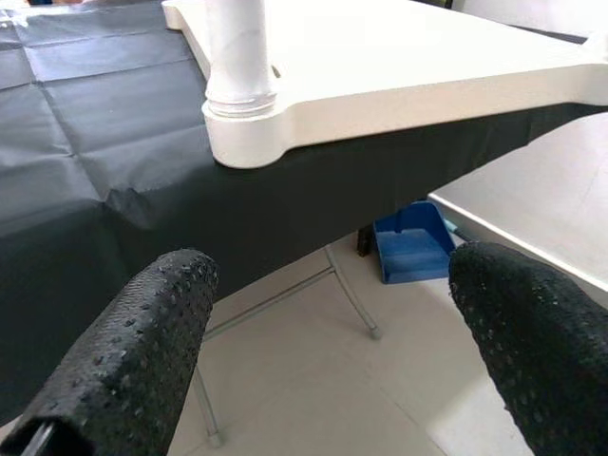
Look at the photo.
Along the optical axis, the spot at pixel column 180, row 120 is offset behind the spot at pixel column 486, row 287 by 11.1 inches.
The spot at pixel column 59, row 241 appears at a camera distance of 9.9 inches.
Of the spot at pixel column 25, row 181 and the spot at pixel column 549, row 254, nearest the camera position is the spot at pixel column 25, row 181.
Of the spot at pixel column 115, row 179 and the spot at pixel column 377, row 411, the one sitting further away is the spot at pixel column 377, row 411.
